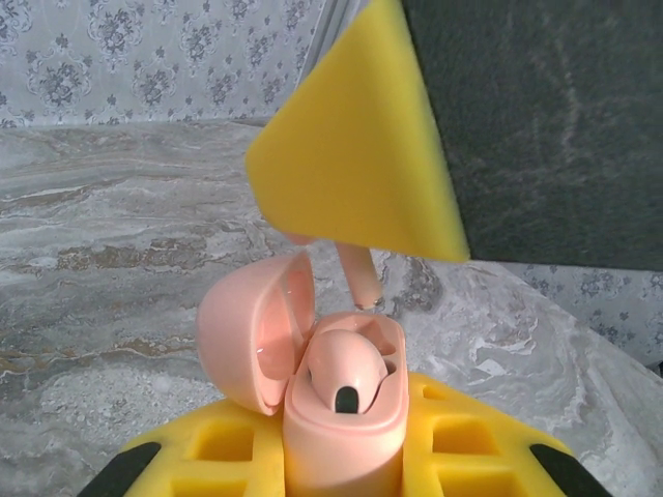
The distance between the lens and the surface at 435,406 is 71 mm.
From where the picture was taken, the surface at 261,254 is about 407 mm away.
The camera's distance to the surface at 66,225 comes out to 337 mm.
Going straight from the surface at 139,256 to the surface at 171,424 covers 310 mm.
From the viewpoint of this photo, the surface at 139,256 is 343 mm away.
In camera coordinates, the surface at 171,424 has a depth of 67 mm.
By my estimate, the surface at 309,210 is 66 mm from the camera.
The scene depth at the surface at 204,439 is 66 mm.
